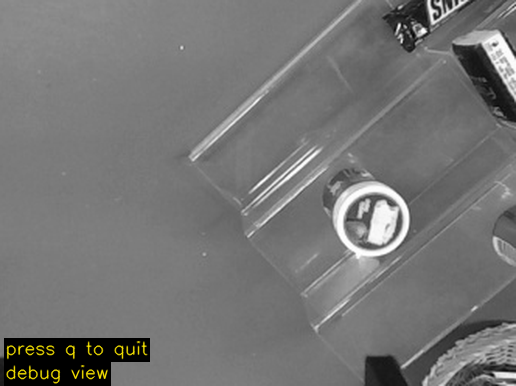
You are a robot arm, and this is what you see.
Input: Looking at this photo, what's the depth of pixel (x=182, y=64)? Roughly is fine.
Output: 59 cm
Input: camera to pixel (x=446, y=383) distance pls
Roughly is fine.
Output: 64 cm
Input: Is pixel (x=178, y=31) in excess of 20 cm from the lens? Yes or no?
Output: yes
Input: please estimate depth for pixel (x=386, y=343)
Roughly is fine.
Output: 56 cm
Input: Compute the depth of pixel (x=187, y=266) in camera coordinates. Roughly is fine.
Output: 63 cm
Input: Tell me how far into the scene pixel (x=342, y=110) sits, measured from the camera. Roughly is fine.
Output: 60 cm
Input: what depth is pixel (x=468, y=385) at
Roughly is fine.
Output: 63 cm
